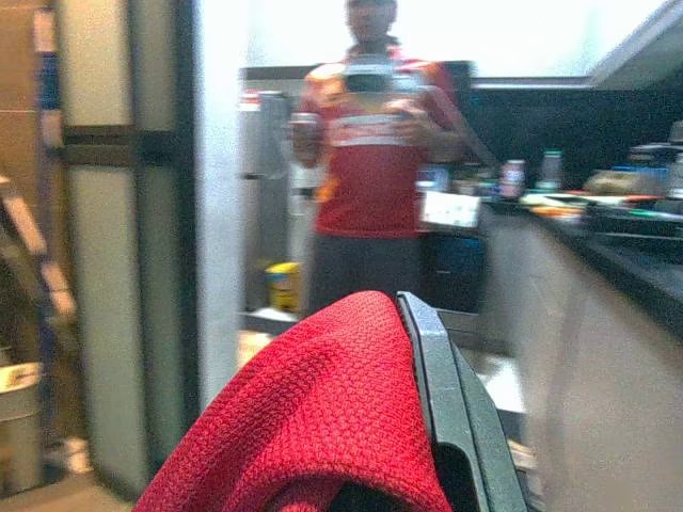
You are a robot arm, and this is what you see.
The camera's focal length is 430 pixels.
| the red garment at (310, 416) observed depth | 0.066 meters |
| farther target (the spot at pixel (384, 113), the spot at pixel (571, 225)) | the spot at pixel (384, 113) |
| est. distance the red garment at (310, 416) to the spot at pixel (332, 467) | 0.009 meters |
